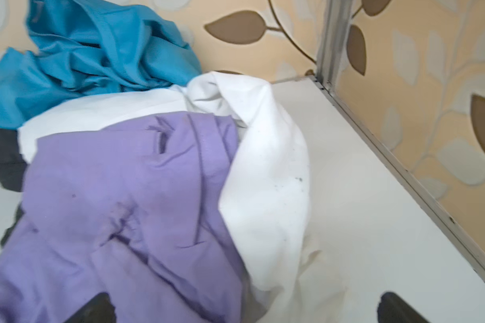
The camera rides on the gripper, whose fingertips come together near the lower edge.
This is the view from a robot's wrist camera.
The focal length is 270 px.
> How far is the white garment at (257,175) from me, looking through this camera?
19.8 centimeters
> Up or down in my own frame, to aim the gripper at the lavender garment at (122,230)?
down
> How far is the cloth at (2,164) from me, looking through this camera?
28.4 centimeters
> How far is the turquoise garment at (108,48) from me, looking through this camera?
31.6 centimeters
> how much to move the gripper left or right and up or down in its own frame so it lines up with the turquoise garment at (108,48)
15.6 centimeters to the left, 5.1 centimeters up
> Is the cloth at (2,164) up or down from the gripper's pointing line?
down
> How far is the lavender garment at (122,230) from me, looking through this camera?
22.1 centimeters
